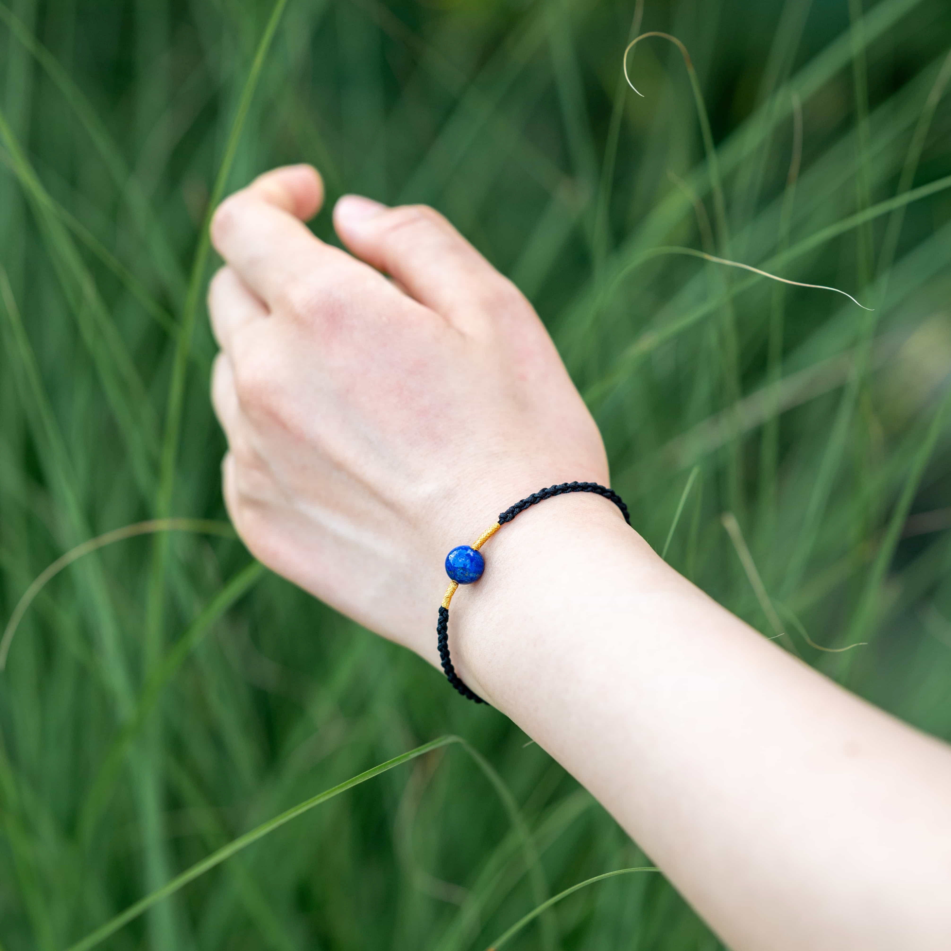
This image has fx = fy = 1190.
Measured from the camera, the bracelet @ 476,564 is 0.28 m away.
